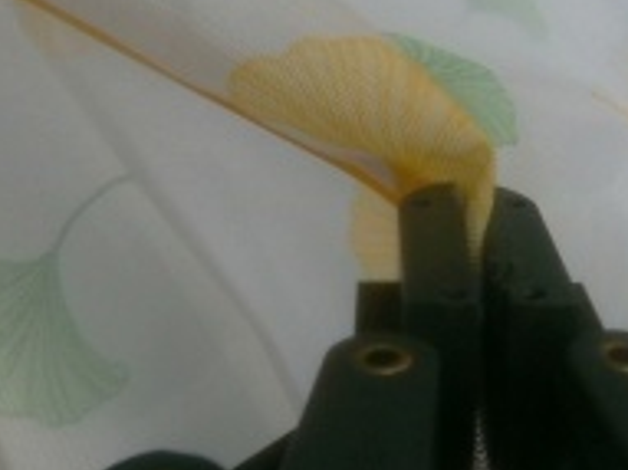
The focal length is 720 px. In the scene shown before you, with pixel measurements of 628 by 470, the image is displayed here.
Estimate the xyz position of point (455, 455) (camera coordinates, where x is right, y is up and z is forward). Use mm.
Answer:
(16, -24, 78)

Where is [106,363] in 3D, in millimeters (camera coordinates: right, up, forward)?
(-45, -28, 166)

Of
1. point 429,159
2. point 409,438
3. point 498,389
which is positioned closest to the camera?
point 409,438

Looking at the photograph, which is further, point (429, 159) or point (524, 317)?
point (429, 159)

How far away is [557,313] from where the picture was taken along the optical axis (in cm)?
7.5

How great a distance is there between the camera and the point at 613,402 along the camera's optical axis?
0.203 ft

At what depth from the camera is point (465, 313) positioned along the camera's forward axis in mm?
78

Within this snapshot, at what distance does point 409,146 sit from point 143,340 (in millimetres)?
79

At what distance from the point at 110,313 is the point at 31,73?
68mm

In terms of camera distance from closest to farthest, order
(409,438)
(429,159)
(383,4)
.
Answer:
(409,438) < (429,159) < (383,4)

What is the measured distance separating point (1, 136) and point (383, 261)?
100mm

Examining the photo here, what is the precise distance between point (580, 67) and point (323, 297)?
0.441 ft

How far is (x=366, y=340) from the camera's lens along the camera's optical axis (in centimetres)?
7.5

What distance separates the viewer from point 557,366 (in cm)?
7.2

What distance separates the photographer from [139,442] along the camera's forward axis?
0.161 metres

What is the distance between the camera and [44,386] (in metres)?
0.161

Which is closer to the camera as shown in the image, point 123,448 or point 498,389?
point 498,389

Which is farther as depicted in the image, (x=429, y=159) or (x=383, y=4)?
(x=383, y=4)

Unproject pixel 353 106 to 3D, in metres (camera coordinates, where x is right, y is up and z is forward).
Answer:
(0.008, 0.024, 0.133)

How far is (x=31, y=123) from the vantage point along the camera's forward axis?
18.6 cm

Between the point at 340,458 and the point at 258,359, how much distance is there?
118 mm

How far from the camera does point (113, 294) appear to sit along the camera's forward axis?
173 millimetres
